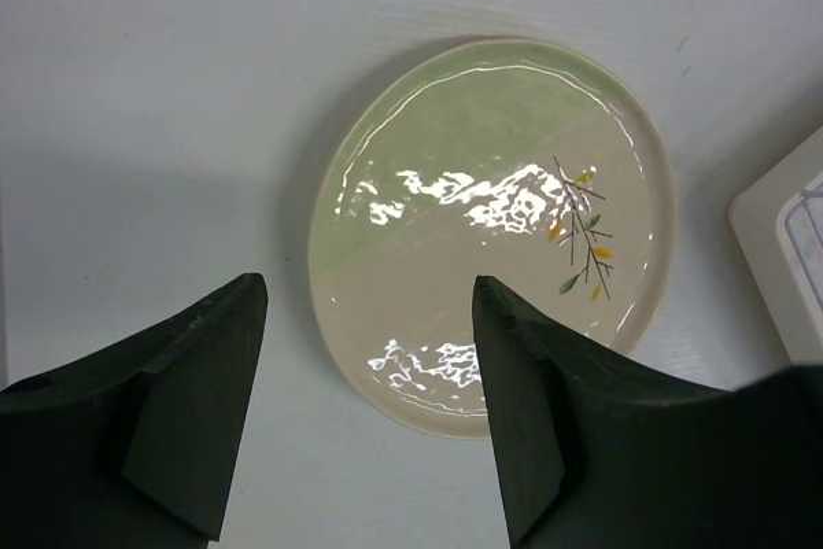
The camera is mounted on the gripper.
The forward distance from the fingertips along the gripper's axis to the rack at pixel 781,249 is 9.4 centimeters.
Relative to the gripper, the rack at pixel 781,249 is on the right.
